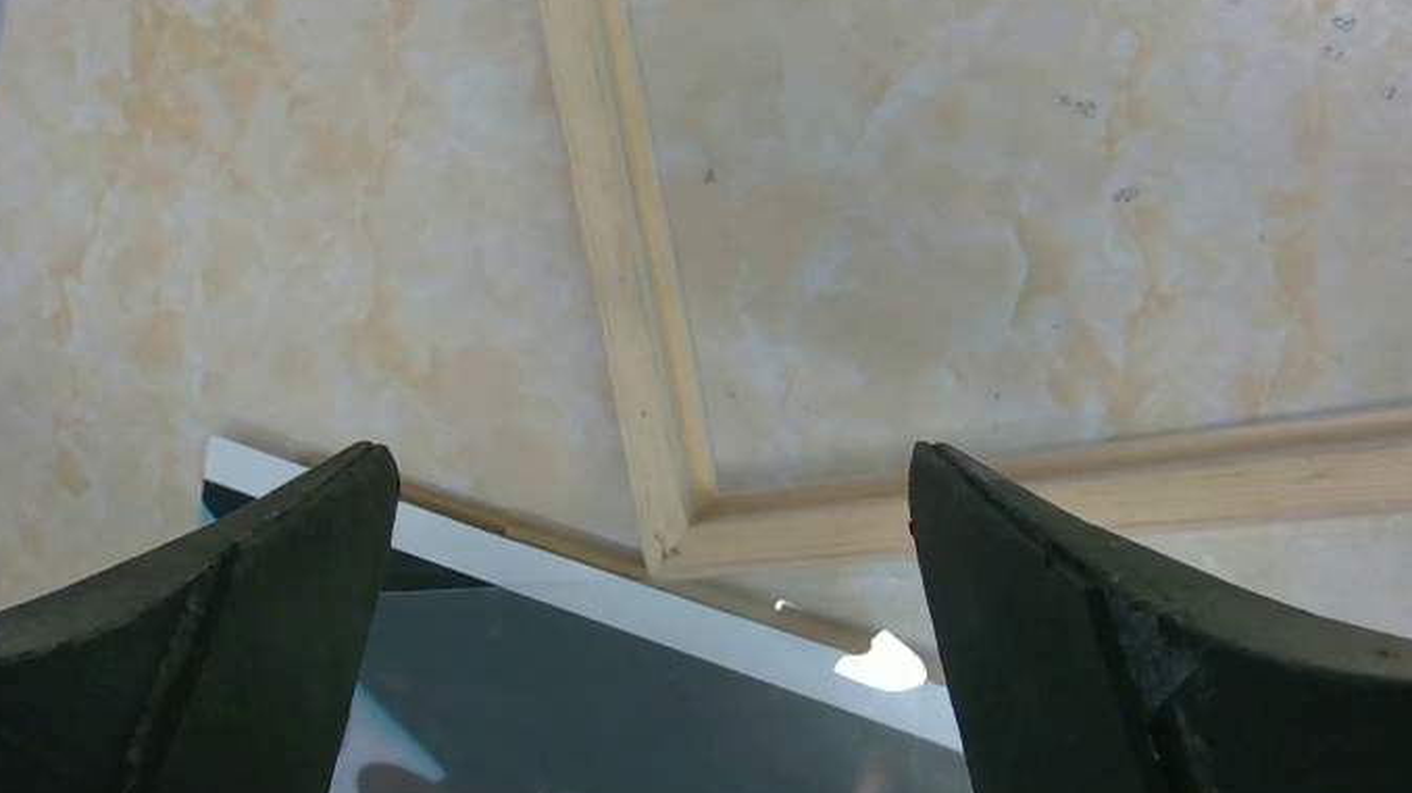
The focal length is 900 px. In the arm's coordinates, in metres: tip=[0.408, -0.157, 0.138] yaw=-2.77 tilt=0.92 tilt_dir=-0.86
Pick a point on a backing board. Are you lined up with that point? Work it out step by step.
Backing board: pixel (669, 727)
Spot straight below the gripper: (811, 411)
Offset right in the picture ≈ -0.043 m
Offset up in the picture ≈ -0.098 m
Picture right, in the arm's axes = (cos(yaw), sin(yaw)) = (cos(-2.77), sin(-2.77)) = (-0.932, -0.363)
Picture up, in the arm's axes = (-sin(yaw), cos(yaw)) = (0.363, -0.932)
Move = offset right × picture right + offset up × picture up = -0.043 × (-0.932, -0.363) + (-0.098) × (0.363, -0.932) = (0.005, 0.107) m
Target = tip + move = (0.408, -0.157) + (0.005, 0.107) = (0.413, -0.050) m
Distance to move = √(0.005² + 0.107²) = 0.107 m
Lined up (within 0.02 m)? 0.107 ≥ 0.02, so no
